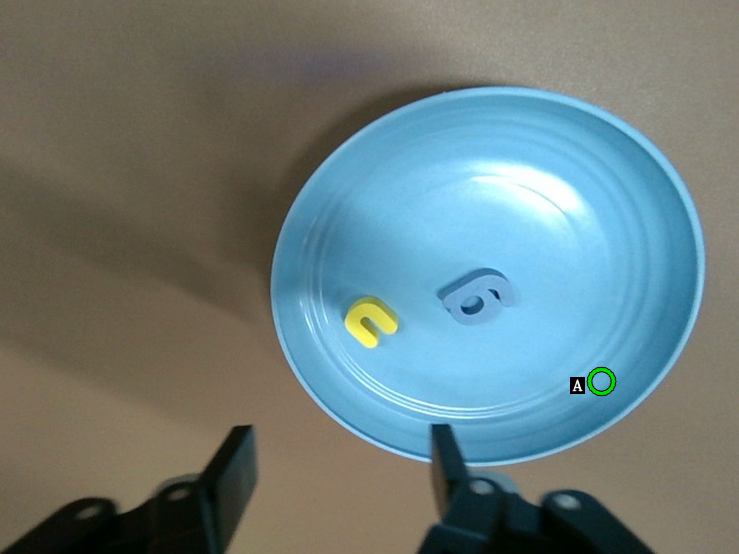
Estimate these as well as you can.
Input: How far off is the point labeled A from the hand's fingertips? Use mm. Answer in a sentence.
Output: The point labeled A is located 149 mm from the end effector's fingertips.
